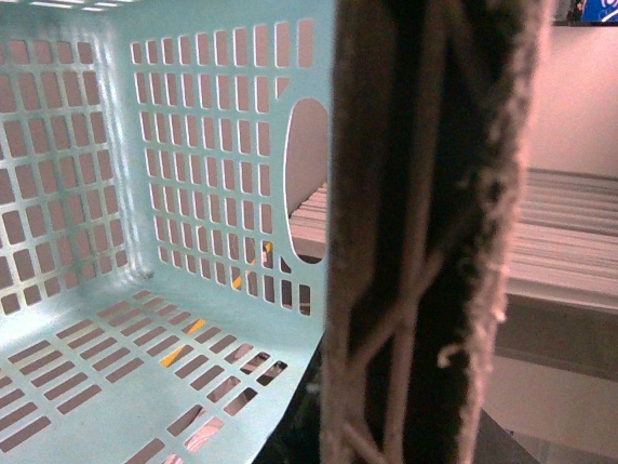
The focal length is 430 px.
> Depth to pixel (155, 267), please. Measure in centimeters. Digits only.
36.2
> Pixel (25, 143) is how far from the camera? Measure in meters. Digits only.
0.273
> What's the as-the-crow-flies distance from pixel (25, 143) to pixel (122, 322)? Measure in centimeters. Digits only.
13.4
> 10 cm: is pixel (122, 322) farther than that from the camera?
yes
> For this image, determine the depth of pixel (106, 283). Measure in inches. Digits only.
13.5
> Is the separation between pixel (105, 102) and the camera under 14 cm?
no
